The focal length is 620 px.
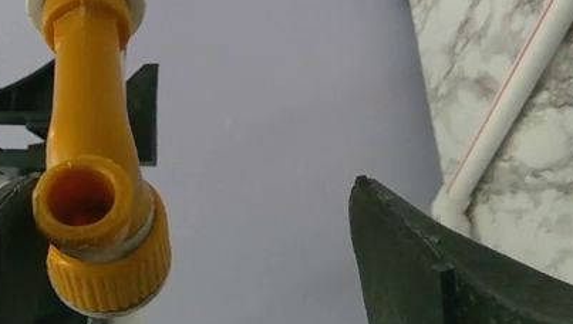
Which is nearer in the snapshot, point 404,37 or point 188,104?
point 188,104

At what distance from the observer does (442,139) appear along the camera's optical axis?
2.556 feet

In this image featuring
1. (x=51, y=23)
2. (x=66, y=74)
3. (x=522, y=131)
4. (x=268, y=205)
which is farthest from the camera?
(x=268, y=205)

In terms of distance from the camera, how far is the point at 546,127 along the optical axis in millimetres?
581

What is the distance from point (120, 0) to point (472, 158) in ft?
1.814

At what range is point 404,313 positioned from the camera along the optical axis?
113 millimetres

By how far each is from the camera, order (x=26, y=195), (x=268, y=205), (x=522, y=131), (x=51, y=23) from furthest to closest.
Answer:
(x=268, y=205) > (x=522, y=131) > (x=51, y=23) > (x=26, y=195)

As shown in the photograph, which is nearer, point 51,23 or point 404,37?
point 51,23

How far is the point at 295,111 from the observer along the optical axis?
841mm

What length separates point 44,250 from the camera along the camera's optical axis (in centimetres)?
14.1

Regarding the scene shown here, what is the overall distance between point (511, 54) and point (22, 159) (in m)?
0.478

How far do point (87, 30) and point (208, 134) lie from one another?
63.9 centimetres

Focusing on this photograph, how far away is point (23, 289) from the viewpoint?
0.126m

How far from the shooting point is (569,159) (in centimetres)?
55.2

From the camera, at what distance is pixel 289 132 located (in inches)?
32.66

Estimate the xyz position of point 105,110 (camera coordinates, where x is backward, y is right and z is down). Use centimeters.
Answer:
(-14.6, -4.4, -1.3)

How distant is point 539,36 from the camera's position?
548mm

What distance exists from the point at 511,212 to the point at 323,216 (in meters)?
0.236

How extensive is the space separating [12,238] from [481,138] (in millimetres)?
589

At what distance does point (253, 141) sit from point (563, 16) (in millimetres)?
407

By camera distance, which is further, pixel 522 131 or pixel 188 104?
pixel 188 104

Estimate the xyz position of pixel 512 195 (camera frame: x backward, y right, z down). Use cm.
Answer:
(-63.8, 22.1, 3.1)

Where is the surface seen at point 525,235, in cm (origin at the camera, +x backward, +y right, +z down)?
(-62.0, 22.5, 6.8)
